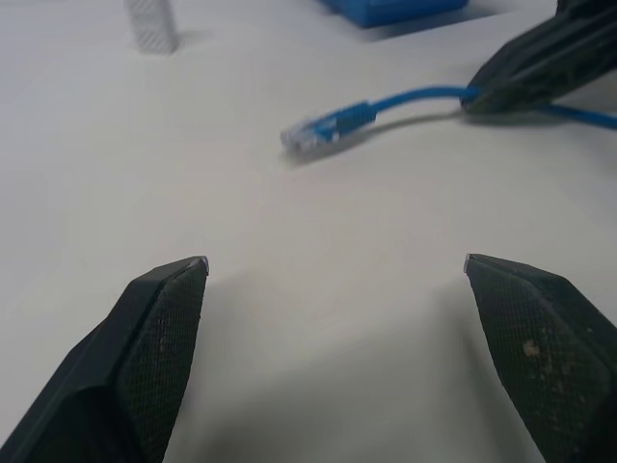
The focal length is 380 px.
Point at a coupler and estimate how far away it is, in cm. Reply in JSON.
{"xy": [152, 24], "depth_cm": 22.6}
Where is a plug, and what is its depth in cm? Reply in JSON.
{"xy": [314, 134], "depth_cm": 15.6}
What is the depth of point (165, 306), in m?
0.07
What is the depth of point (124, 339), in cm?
6.2
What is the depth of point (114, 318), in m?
0.07
